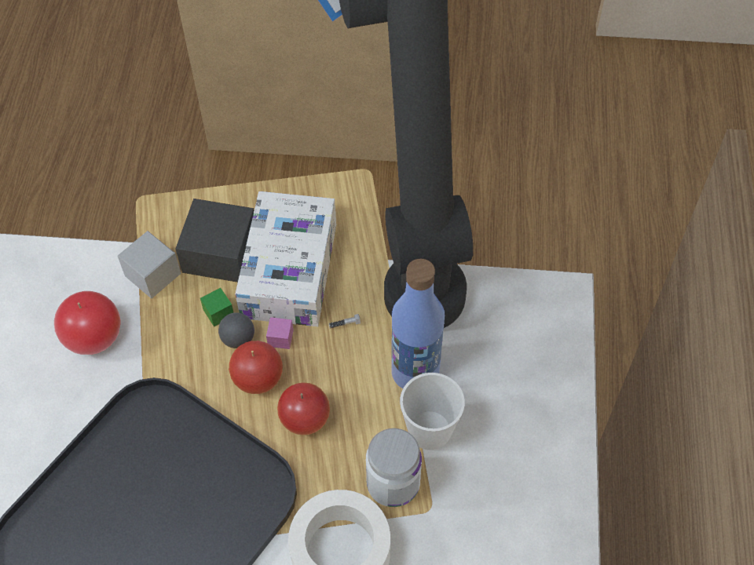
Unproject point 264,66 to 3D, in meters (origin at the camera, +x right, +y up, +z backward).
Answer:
(-0.227, 0.435, -2.205)

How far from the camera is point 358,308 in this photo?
4.643 feet

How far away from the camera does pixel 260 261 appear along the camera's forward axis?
1.381 metres

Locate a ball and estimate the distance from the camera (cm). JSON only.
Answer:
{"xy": [236, 329], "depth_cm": 135.0}

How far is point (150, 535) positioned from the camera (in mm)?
1253

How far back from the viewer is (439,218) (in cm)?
124.9

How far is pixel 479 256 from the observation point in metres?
2.298

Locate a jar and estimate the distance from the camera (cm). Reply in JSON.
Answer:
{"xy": [393, 467], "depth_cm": 119.8}

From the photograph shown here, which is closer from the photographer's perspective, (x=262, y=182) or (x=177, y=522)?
(x=177, y=522)

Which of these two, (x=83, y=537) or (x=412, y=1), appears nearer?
(x=412, y=1)

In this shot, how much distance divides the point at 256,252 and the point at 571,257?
106.5 centimetres

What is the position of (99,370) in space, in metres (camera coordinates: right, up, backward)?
(-0.347, -0.110, -1.369)

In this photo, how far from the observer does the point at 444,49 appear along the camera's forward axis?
1.119 meters

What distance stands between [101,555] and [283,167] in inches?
51.86

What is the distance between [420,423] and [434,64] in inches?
17.44

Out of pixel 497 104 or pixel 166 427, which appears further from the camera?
pixel 497 104

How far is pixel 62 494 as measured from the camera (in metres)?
1.279

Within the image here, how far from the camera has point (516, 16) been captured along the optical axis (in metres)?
2.670

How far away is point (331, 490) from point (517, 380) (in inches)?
11.11
